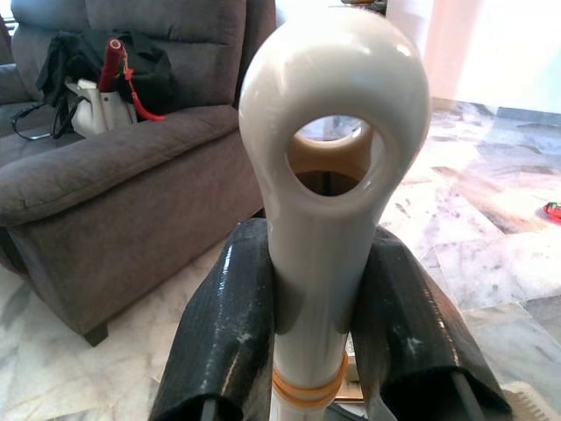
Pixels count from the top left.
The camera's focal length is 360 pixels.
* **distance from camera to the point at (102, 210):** 84.7 cm
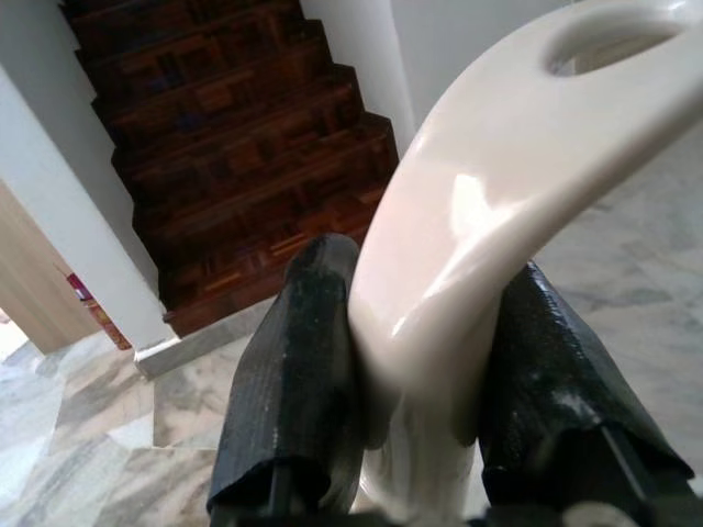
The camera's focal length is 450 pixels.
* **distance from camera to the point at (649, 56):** 7.5 cm
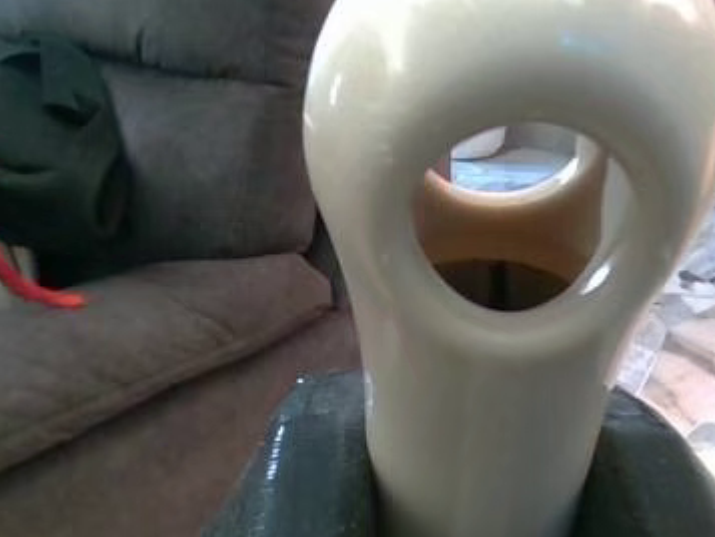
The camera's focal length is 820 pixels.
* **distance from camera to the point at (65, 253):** 82.6 cm
